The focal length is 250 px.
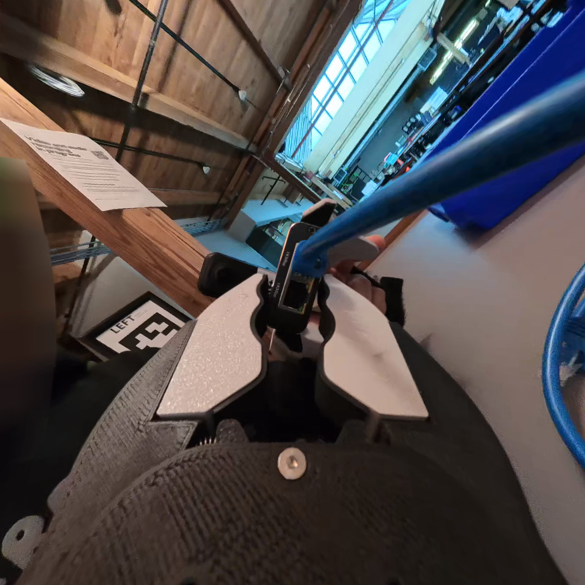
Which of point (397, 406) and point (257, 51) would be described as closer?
point (397, 406)

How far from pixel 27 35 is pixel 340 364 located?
9.314ft

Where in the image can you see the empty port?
(292, 299)

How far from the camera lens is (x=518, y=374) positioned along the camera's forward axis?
15.3cm

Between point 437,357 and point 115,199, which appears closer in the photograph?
point 437,357

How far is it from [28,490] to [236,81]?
486.6cm

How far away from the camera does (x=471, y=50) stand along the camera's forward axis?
4095mm

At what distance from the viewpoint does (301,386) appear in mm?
316

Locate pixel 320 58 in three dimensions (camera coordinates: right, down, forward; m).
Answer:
(0.496, -4.111, 4.320)

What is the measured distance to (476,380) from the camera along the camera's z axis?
0.173 metres

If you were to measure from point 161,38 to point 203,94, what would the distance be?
90.9cm

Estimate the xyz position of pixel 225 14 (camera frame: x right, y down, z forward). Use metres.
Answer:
(-0.774, -3.238, 2.855)

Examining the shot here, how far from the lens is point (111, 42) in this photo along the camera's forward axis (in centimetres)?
217.8

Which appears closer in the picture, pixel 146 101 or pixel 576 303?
pixel 576 303

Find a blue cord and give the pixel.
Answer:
(427, 189)

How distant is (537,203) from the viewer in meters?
0.258

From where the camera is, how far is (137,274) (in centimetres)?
339.4

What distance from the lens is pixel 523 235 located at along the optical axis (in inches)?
9.50

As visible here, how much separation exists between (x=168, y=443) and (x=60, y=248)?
3893 mm
